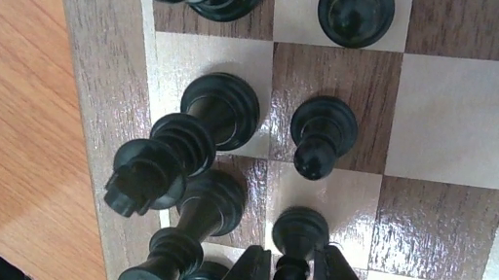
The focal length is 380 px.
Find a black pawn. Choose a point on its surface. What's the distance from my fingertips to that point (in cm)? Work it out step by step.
Where the fingertips would meet: pixel (295, 266), depth ≈ 9.5 cm
Black pawn: pixel (356, 3), depth ≈ 6.1 cm
Forward = object depth - fingertip depth = 6.1 - 9.5 = -3.4 cm
Right of the fingertips ≈ 0.9 cm
Down from the fingertips ≈ -5.4 cm
Total distance = √(forward² + right² + down²) = √((-3.4)² + 0.9² + (-5.4)²) = 6.4 cm
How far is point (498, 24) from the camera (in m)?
0.078
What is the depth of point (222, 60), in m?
0.092
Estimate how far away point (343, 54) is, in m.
0.086
